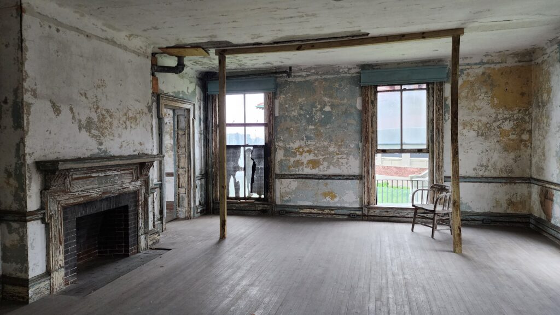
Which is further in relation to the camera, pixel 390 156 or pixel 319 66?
pixel 390 156

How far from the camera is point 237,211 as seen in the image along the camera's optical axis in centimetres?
768

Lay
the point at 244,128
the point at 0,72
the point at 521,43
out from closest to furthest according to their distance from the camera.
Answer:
the point at 0,72 → the point at 521,43 → the point at 244,128

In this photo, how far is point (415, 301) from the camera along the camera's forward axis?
3350 mm

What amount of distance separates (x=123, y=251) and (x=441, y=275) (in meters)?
4.07

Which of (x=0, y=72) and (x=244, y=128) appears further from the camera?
(x=244, y=128)

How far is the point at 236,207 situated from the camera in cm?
769

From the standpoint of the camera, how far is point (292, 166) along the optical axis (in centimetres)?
740

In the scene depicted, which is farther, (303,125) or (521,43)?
(303,125)

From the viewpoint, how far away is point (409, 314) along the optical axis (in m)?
3.09

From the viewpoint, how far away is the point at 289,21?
4.32m

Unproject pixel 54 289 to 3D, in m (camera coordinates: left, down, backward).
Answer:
(2.35, 1.38, -3.65)

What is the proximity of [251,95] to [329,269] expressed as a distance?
450 centimetres

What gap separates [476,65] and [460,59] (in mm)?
276

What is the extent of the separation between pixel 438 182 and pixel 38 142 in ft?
20.3

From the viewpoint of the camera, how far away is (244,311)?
320 cm

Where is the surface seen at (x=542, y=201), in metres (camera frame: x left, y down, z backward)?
(-4.31, 0.72, -5.75)

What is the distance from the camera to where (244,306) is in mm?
3293

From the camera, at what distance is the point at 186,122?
7.16m

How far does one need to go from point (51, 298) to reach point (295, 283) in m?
2.48

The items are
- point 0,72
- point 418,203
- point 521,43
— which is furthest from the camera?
point 418,203

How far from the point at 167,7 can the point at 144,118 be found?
5.90 feet

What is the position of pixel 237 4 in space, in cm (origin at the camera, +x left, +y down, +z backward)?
(46, -166, -381)
